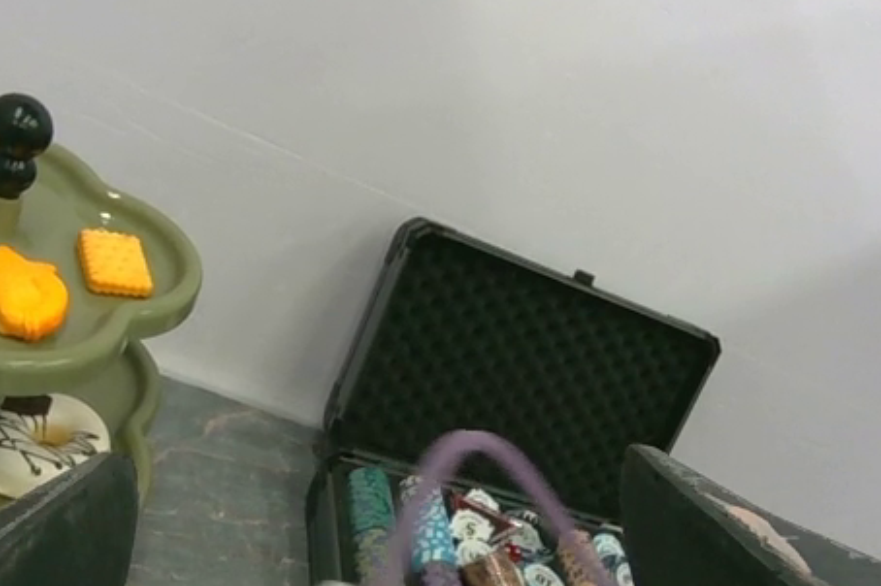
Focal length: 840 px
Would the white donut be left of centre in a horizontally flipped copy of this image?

no

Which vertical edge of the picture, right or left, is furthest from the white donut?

right

